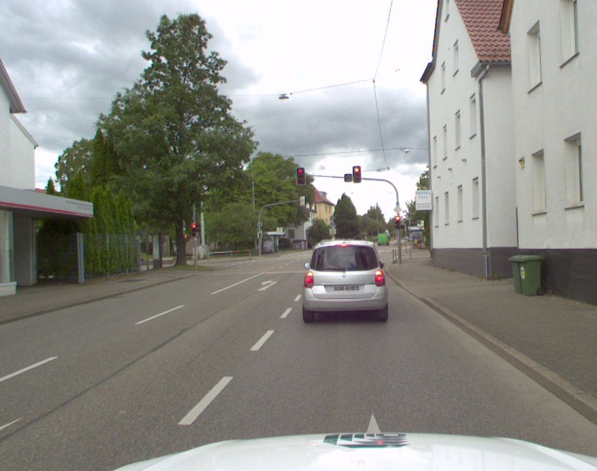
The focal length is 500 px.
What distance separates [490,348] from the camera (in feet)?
21.8

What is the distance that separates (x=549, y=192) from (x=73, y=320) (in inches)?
443

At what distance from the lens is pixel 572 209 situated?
994cm

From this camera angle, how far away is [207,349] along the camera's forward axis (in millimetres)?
7606

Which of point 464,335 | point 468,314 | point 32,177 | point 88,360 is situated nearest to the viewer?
point 88,360

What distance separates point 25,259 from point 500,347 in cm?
2132

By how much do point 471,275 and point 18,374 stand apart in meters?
15.0

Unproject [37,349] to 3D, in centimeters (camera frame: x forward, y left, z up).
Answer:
(859, 408, -179)

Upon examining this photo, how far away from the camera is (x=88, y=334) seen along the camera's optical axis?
983 centimetres

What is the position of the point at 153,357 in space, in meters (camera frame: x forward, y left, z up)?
(7.13, 1.91, -1.64)

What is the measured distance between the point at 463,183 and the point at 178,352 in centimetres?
1491

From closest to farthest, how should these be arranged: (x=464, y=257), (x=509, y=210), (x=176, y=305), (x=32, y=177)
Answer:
(x=176, y=305), (x=509, y=210), (x=464, y=257), (x=32, y=177)

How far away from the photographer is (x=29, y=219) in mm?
22624

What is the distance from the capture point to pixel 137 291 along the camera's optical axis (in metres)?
20.0

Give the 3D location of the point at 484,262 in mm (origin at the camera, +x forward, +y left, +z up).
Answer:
(16299, -6312, -904)

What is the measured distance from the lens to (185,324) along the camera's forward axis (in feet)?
32.7

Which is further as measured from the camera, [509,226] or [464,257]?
[464,257]

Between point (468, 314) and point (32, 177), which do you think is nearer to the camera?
point (468, 314)

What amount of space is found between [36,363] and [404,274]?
610 inches

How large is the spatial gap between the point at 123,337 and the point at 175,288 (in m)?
11.5

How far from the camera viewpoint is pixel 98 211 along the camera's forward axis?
2465 centimetres

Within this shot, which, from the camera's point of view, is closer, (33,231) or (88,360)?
(88,360)

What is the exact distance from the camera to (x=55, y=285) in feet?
73.2
